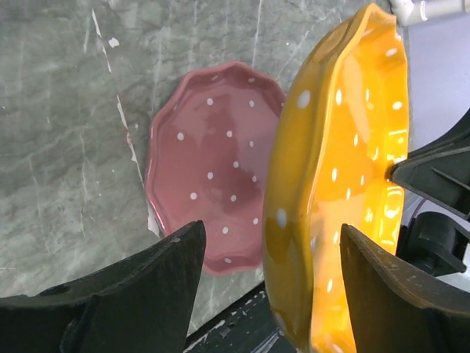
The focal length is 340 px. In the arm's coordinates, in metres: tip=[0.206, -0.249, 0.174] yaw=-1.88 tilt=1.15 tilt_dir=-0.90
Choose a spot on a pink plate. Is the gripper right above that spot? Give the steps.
Pink plate: pixel (214, 125)
Going straight down, the gripper lands at: (109, 209)
Gap right in the image ≈ 0.086 m
Gap up in the image ≈ 0.072 m
Image right, in the arm's axes = (cos(yaw), sin(yaw)) = (cos(-1.88), sin(-1.88)) = (-0.304, -0.953)
Image up, in the arm's axes = (-sin(yaw), cos(yaw)) = (0.953, -0.304)
Move = gap right × image right + gap up × image up = 0.086 × (-0.304, -0.953) + 0.072 × (0.953, -0.304) = (0.042, -0.104) m
Target = tip + move = (0.206, -0.249) + (0.042, -0.104) = (0.248, -0.353) m
Length of the move = √(0.042² + (-0.104)²) = 0.112 m
Lined up (within 0.02 m)? 0.112 ≥ 0.02, so no
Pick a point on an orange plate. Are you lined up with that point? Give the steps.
Orange plate: pixel (343, 129)
Going straight down, the gripper lands at: (109, 209)
Gap right in the image ≈ 0.053 m
Gap up in the image ≈ 0.051 m
Image right, in the arm's axes = (cos(yaw), sin(yaw)) = (cos(-1.88), sin(-1.88)) = (-0.304, -0.953)
Image up, in the arm's axes = (-sin(yaw), cos(yaw)) = (0.953, -0.304)
Move = gap right × image right + gap up × image up = 0.053 × (-0.304, -0.953) + 0.051 × (0.953, -0.304) = (0.032, -0.066) m
Target = tip + move = (0.206, -0.249) + (0.032, -0.066) = (0.238, -0.315) m
Length of the move = √(0.032² + (-0.066)²) = 0.073 m
Lined up (within 0.02 m)? 0.073 ≥ 0.02, so no
